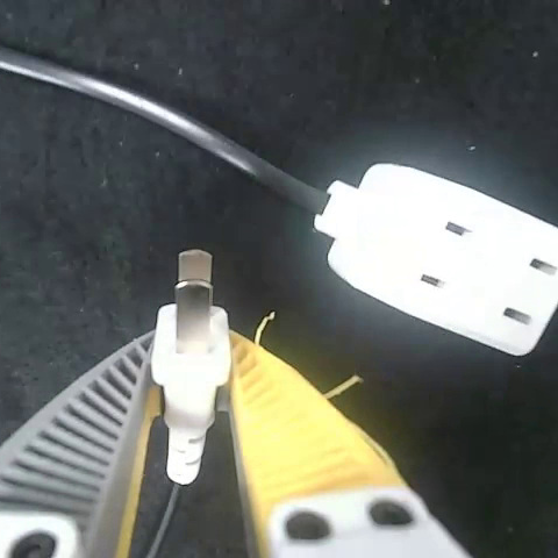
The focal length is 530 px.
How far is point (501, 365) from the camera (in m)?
0.14
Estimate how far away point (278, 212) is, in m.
0.14
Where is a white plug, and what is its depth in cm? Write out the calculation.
Pixel: (448, 255)
Edges: (329, 201), (557, 304)
Apparent size = sqrt((557 - 329)^2 + (304 - 201)^2) = 250 px
Actual size ≈ 5.6 cm
Depth = focal length * actual size / apparent size = 530 * 5.6 / 250 = 11.9 cm
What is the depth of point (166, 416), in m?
0.12
